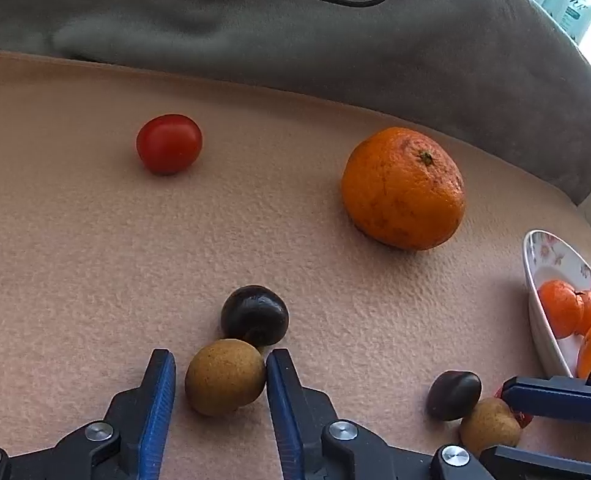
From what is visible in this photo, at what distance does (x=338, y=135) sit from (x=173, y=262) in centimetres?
17.0

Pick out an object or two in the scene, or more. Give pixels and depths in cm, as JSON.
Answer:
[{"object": "dark fruit", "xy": [254, 314], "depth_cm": 12.9}, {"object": "loose orange", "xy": [404, 188], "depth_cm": 17.8}]

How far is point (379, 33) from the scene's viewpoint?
234mm

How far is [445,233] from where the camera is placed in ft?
0.622

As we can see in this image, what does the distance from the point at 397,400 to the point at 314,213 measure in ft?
0.344

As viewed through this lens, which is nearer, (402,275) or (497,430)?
(497,430)

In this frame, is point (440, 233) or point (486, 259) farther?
point (486, 259)

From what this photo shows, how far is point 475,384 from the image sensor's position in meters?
0.139

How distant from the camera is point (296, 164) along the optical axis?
22.7 cm

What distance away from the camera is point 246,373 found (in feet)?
0.357

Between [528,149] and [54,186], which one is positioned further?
[528,149]

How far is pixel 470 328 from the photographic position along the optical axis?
0.193 meters

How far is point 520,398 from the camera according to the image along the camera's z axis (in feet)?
0.477

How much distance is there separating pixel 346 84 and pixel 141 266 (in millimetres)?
206

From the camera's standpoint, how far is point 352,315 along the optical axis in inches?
6.48

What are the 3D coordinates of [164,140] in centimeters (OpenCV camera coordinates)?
(-6.1, -4.8, 16.8)

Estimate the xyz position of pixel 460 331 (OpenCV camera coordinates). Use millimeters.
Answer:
(92, 47, 188)
